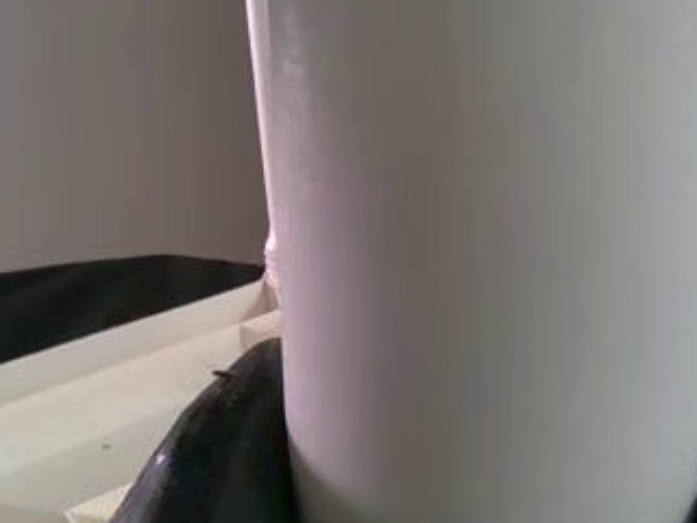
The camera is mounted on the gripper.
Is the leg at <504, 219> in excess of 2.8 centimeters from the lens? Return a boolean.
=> true
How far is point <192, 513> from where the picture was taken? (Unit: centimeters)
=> 6.3
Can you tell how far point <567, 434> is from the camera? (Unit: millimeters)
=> 59
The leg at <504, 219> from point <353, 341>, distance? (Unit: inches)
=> 0.6
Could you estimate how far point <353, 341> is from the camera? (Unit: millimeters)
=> 62
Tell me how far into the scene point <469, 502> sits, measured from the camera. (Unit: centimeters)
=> 6.1
